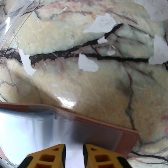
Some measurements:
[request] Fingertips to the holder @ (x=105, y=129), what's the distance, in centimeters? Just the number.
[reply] 2.7
